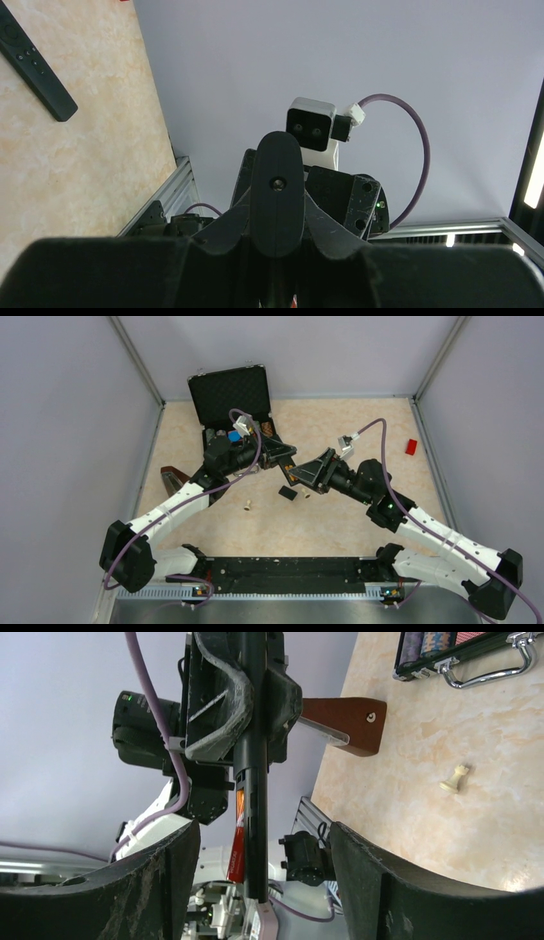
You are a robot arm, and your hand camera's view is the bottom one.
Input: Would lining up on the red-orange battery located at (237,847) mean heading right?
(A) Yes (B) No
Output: B
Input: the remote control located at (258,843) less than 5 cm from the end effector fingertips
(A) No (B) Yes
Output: B
